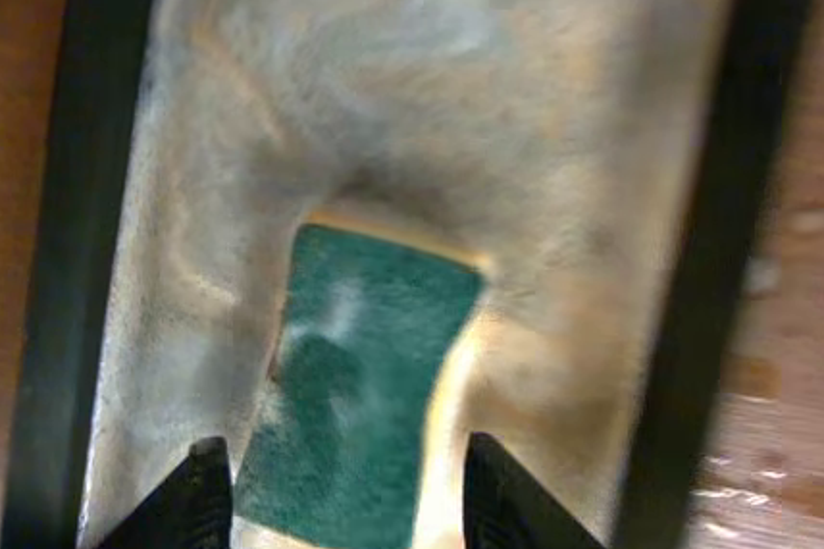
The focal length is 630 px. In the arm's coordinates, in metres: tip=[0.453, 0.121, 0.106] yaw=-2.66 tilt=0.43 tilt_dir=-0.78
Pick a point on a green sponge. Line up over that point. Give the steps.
Green sponge: at (362, 392)
Spot straight below the gripper: (387, 357)
Error right in the picture ≈ -0.006 m
Error up in the picture ≈ -0.010 m
Picture right, in the arm's axes = (cos(yaw), sin(yaw)) = (cos(-2.66), sin(-2.66)) = (-0.886, -0.463)
Picture up, in the arm's axes = (-sin(yaw), cos(yaw)) = (0.463, -0.886)
Move = error right × picture right + error up × picture up = -0.006 × (-0.886, -0.463) + (-0.010) × (0.463, -0.886) = (0.001, 0.012) m
Goal = tip + move = (0.453, 0.121) + (0.001, 0.012) = (0.454, 0.133) m
Length of the move = √(0.001² + 0.012²) = 0.012 m
Lined up before the move (within 0.02 m)? 0.012 < 0.02, so yes
